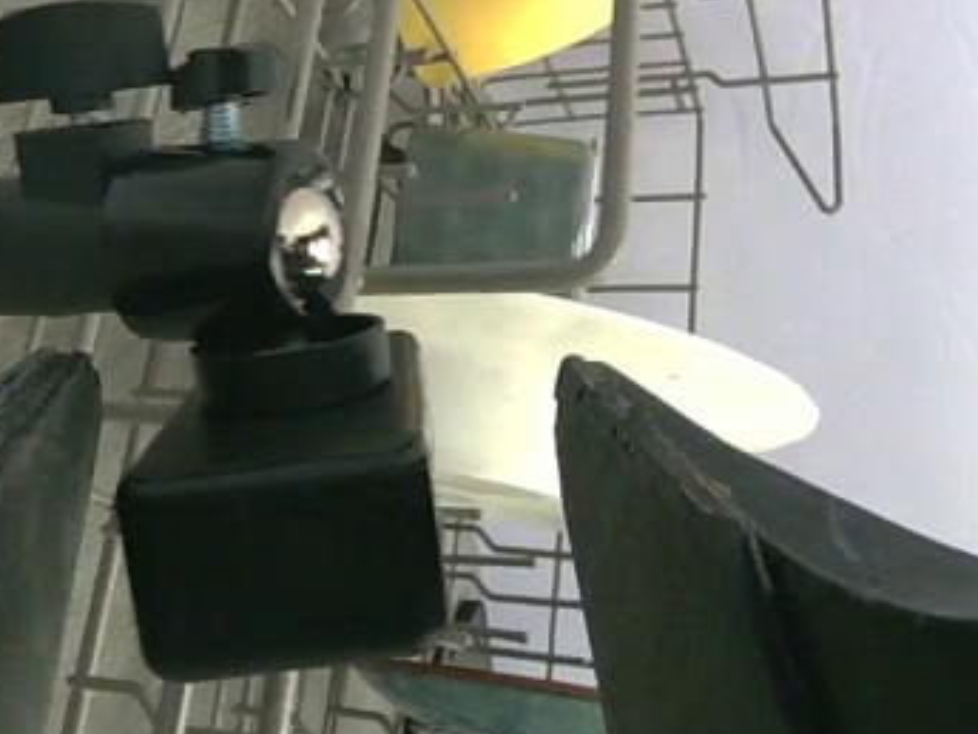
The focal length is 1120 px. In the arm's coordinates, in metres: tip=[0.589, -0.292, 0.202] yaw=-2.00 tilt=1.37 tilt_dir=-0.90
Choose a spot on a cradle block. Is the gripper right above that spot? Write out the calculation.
Cradle block: pixel (280, 510)
Where the gripper would land: (321, 367)
Gap right in the image ≈ -0.022 m
Gap up in the image ≈ -0.017 m
Image right, in the arm's axes = (cos(yaw), sin(yaw)) = (cos(-2.00), sin(-2.00)) = (-0.416, -0.909)
Image up, in the arm's axes = (-sin(yaw), cos(yaw)) = (0.909, -0.416)
Move = gap right × image right + gap up × image up = -0.022 × (-0.416, -0.909) + (-0.017) × (0.909, -0.416) = (-0.006, 0.027) m
Goal = tip + move = (0.589, -0.292) + (-0.006, 0.027) = (0.583, -0.265) m
Distance to move = √((-0.006)² + 0.027²) = 0.028 m
Lined up (within 0.02 m)? 0.028 ≥ 0.02, so no
